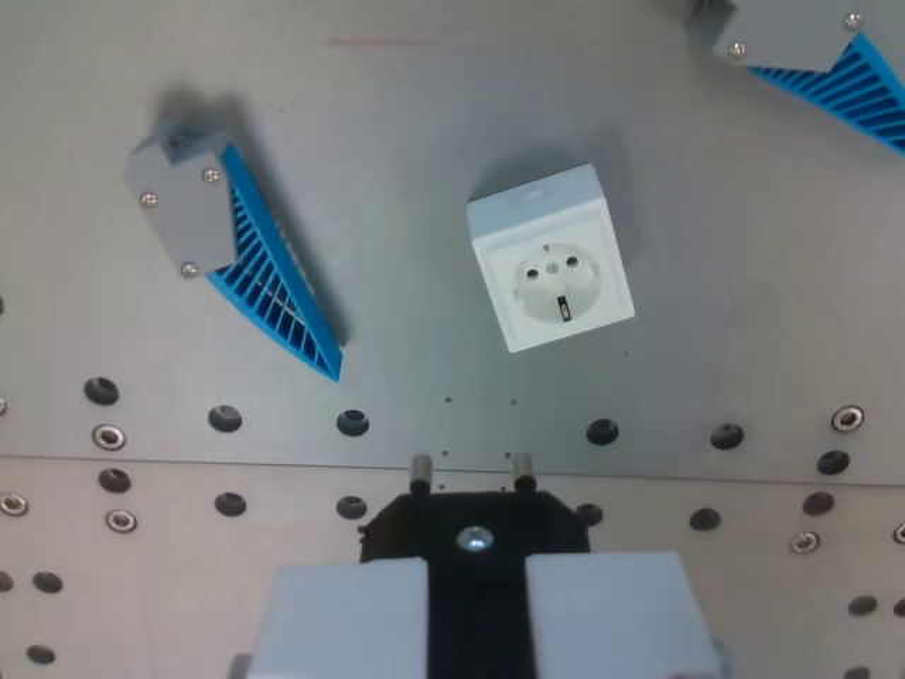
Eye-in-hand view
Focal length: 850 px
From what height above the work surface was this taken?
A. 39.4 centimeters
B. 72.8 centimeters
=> A. 39.4 centimeters
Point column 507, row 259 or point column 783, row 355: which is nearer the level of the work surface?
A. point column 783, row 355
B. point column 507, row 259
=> A. point column 783, row 355
